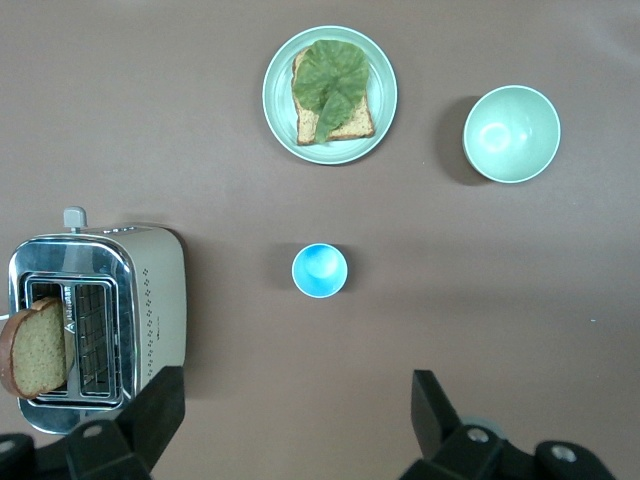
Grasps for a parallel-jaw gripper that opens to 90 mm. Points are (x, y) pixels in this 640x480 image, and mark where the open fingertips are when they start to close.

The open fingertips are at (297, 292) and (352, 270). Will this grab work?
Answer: Yes

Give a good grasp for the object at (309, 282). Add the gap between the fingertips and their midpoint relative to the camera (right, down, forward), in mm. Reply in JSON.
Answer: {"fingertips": [[290, 276], [350, 275]], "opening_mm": 90, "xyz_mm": [-4, 48, 589]}

